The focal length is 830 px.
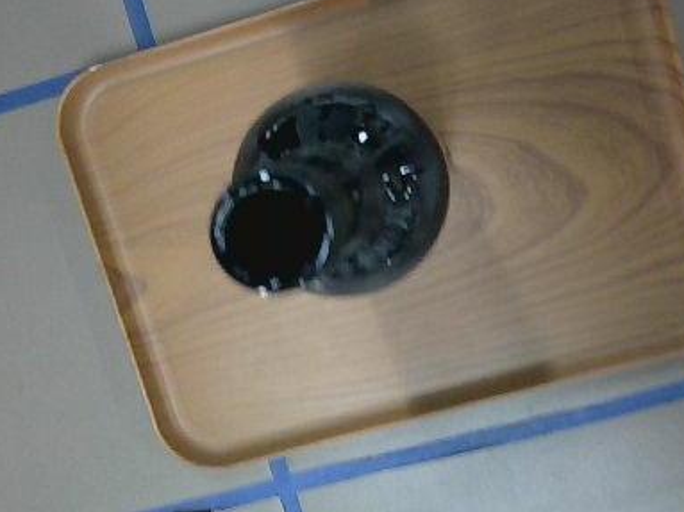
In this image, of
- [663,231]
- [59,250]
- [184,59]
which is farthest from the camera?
[59,250]

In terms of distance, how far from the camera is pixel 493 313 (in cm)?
44.4

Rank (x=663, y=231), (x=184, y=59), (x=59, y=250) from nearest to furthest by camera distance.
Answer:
(x=663, y=231)
(x=184, y=59)
(x=59, y=250)

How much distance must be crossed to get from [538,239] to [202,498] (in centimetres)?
24.6

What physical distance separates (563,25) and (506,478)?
9.81 inches

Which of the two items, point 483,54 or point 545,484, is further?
point 545,484

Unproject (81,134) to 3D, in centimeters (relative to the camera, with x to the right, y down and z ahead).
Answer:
(-14.5, -6.8, 47.1)

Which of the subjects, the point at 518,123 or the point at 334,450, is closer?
the point at 518,123

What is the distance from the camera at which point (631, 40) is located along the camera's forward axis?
411 mm

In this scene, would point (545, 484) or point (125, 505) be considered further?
point (125, 505)

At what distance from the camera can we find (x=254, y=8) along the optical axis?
0.446 metres

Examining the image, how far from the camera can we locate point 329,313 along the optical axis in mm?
459

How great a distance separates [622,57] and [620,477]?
0.228 metres

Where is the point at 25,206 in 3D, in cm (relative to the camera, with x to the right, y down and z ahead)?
(-18.0, -2.9, 48.4)

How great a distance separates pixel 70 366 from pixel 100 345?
2.3cm

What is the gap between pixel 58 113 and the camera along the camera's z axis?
46.7 cm

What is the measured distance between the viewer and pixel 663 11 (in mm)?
408

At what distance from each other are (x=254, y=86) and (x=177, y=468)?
22.5cm

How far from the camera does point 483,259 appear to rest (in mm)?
440

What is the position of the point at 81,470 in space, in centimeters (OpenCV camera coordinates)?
(-15.3, 12.6, 50.3)

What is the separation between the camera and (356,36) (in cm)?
43.4

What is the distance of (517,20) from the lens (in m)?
0.418

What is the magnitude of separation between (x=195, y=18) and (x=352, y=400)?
22.8 cm
